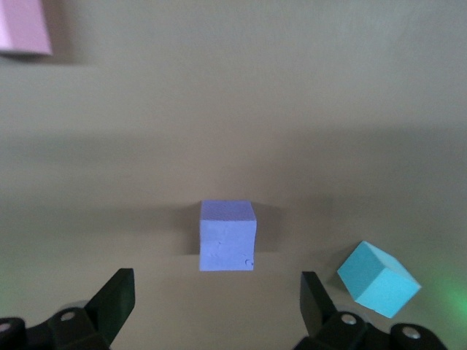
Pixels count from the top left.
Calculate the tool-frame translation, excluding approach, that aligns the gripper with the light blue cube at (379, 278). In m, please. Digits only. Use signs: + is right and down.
(0.180, 0.070)
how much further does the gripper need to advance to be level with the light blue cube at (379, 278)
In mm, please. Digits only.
162
